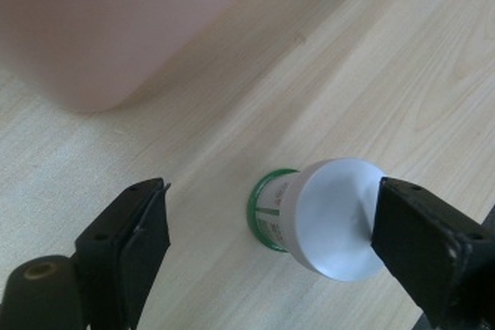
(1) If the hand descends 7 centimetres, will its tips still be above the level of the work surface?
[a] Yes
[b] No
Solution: b
